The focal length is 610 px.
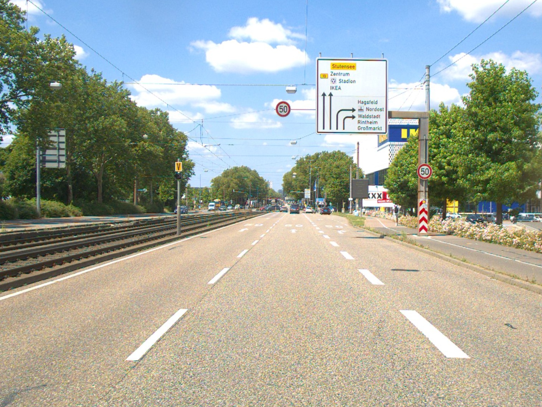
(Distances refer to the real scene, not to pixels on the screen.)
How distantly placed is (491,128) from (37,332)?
79.1 ft

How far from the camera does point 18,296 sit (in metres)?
10.6

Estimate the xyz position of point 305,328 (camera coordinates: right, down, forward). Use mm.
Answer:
(448, 1538, 7938)

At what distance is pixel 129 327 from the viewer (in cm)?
800

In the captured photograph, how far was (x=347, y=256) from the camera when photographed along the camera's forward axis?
751 inches

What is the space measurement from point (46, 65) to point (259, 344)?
43.5 metres

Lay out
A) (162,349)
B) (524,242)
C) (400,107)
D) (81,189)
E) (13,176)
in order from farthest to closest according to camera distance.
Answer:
(81,189) → (13,176) → (400,107) → (524,242) → (162,349)

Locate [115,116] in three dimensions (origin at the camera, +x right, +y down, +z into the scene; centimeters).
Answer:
(-1773, -948, 7151)

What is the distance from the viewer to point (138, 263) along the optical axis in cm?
1644

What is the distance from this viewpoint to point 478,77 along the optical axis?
28098mm

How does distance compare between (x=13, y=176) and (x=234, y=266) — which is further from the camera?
(x=13, y=176)

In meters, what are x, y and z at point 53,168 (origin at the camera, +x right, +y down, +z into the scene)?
(-20.15, -3.11, 58.29)

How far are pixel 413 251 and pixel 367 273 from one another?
847cm

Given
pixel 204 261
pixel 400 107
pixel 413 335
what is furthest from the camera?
pixel 400 107

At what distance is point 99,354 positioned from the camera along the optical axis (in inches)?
259

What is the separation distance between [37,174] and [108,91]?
11783mm

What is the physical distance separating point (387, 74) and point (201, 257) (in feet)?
50.9

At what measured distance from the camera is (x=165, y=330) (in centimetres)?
774

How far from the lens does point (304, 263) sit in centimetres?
1684

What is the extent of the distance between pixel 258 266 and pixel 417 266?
441 cm

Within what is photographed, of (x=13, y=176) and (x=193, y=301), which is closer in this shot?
(x=193, y=301)

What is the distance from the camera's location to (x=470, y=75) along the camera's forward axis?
2822 cm

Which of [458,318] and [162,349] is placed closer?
[162,349]
